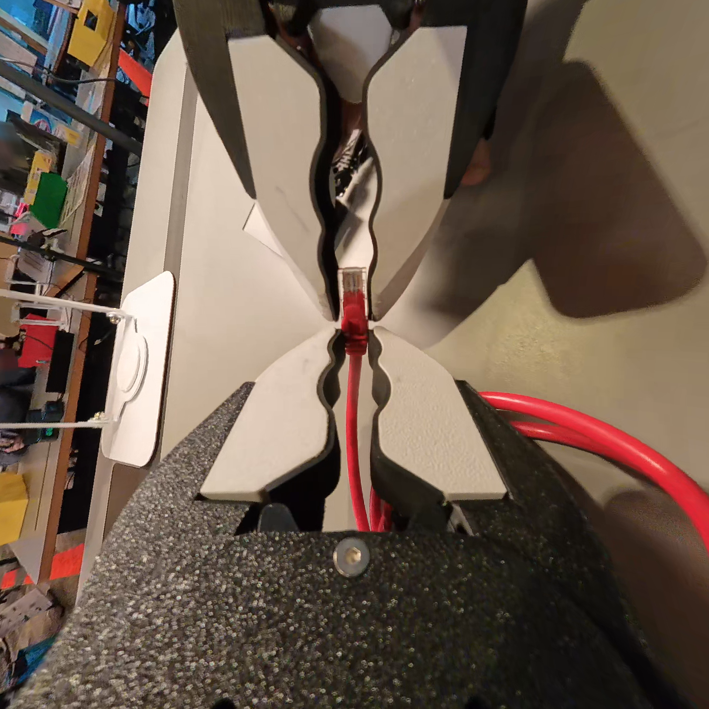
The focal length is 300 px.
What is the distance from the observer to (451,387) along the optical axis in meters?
0.091

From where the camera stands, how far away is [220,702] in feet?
0.120

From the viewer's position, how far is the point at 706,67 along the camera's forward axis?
109 millimetres

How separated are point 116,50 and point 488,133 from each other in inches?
92.97

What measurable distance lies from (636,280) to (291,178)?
0.132 metres

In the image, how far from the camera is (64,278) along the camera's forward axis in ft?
4.551

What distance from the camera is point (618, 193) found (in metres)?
0.119

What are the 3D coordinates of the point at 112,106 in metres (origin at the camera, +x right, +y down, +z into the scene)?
(-1.233, -1.259, 1.512)

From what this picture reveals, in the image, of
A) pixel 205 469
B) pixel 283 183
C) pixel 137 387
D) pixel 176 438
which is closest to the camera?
pixel 205 469

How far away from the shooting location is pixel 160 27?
166.5 cm

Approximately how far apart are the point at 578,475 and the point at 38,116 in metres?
2.423

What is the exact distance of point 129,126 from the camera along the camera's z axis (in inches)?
61.99

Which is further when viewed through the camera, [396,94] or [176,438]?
[176,438]

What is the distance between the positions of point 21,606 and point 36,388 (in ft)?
8.762

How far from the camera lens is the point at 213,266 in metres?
0.305

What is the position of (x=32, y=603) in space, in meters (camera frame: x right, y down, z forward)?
(-2.853, 2.208, 2.637)

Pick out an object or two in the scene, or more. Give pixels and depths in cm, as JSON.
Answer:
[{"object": "desk", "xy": [230, 268], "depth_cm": 28.5}]

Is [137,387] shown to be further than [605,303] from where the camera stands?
Yes
